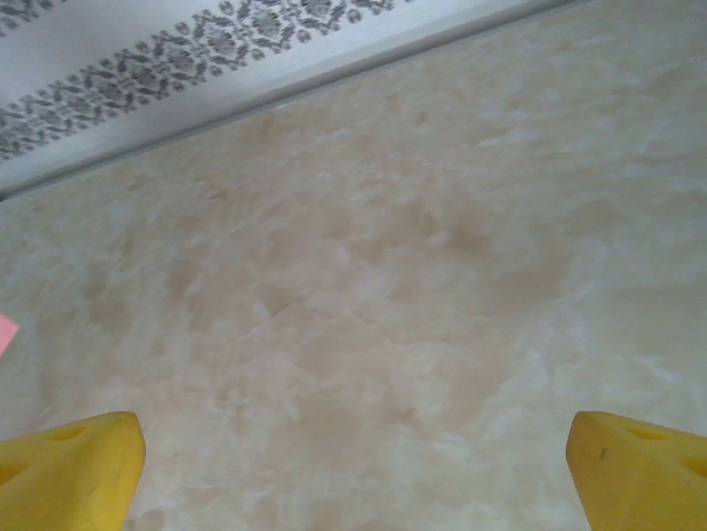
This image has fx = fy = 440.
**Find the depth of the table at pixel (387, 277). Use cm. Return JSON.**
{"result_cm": 33.6}

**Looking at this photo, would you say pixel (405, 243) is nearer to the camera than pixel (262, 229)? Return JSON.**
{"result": true}

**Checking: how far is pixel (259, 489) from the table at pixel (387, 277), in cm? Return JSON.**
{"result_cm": 17.7}

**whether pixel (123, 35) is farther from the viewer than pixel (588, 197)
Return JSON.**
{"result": true}

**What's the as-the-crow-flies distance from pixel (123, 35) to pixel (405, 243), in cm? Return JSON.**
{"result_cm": 40.4}

